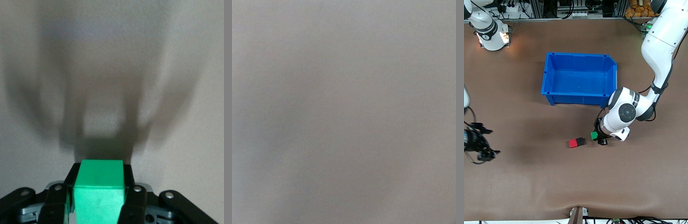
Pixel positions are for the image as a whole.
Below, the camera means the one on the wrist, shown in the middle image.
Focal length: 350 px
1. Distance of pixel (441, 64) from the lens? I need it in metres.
0.40 metres
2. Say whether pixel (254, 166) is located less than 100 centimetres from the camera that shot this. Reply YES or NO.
YES
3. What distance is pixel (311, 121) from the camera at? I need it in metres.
0.41 metres
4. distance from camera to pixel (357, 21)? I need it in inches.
15 inches
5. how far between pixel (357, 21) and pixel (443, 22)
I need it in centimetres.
9 centimetres
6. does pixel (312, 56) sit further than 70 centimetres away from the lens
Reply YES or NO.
NO
